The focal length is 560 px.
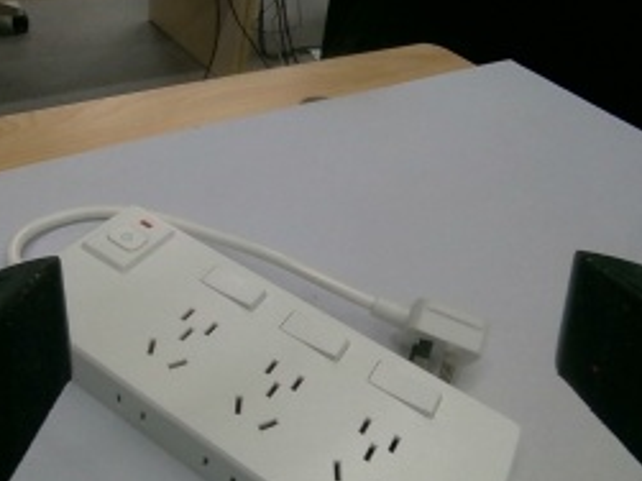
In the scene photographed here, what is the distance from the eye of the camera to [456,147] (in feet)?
1.51

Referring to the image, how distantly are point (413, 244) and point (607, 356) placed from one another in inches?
10.32

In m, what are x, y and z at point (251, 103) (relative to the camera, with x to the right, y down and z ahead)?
(-0.061, -0.120, 0.483)

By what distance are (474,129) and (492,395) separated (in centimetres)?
27.4

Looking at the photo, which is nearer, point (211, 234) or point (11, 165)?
point (211, 234)

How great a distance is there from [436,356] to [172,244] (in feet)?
0.45

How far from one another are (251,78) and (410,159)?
18.5 cm

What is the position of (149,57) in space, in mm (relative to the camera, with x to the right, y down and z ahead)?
(-572, -611, 1802)

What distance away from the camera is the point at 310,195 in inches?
14.43

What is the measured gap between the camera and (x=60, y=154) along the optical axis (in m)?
0.37

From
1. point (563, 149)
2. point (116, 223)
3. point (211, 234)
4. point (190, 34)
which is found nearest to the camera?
point (116, 223)

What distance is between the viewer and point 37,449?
204 mm

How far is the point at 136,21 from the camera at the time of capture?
1.99 metres

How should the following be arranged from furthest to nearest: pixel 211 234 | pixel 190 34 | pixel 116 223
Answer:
pixel 190 34
pixel 211 234
pixel 116 223

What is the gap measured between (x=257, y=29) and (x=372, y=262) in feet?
4.96

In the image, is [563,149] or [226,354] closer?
[226,354]

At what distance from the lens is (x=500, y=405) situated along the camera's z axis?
0.27m

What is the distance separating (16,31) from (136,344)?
1.94 meters

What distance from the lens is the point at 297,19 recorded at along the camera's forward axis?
1899 mm

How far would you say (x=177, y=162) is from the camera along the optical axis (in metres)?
0.36

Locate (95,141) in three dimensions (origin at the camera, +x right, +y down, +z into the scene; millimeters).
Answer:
(-166, -73, 394)

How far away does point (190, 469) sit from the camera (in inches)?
8.38

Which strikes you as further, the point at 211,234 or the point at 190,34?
the point at 190,34
